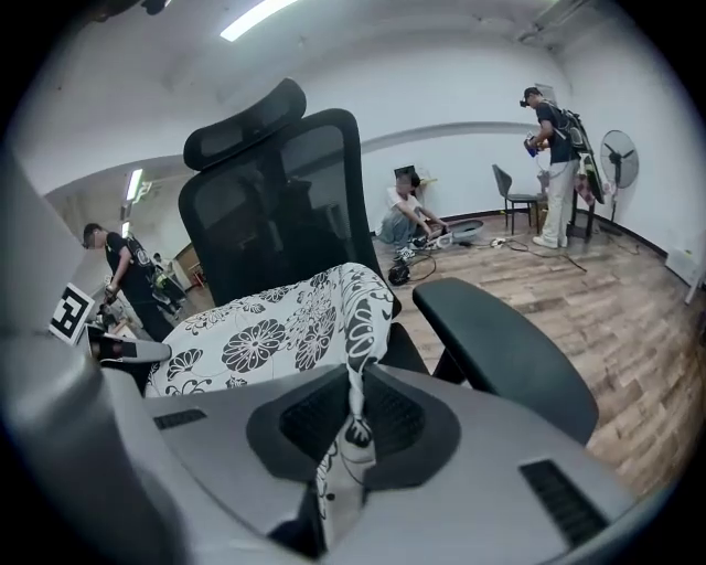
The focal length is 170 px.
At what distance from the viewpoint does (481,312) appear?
5.75 inches

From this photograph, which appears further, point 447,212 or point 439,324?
point 447,212

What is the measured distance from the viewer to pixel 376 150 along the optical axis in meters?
1.935

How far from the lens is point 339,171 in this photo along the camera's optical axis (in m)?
0.319

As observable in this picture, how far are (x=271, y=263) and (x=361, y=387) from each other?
1.126 feet

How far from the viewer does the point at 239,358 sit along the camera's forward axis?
18.4 cm

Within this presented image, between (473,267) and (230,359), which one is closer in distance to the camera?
(230,359)

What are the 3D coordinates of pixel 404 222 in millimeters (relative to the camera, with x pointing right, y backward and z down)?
(499, -1646, -628)

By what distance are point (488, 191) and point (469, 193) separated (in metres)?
0.309

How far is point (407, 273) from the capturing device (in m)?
1.326

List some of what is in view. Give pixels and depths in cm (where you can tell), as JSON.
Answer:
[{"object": "cushion", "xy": [271, 326], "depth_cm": 22.4}, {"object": "mesh backrest", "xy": [280, 203]}]

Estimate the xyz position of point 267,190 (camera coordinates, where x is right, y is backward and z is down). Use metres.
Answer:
(-0.201, -0.324, -0.209)

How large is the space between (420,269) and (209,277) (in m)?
1.413

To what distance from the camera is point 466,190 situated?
1965mm

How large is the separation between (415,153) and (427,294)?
2.522 m

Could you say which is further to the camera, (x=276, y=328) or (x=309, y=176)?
(x=309, y=176)

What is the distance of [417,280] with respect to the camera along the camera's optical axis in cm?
127.7

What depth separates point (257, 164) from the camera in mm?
310
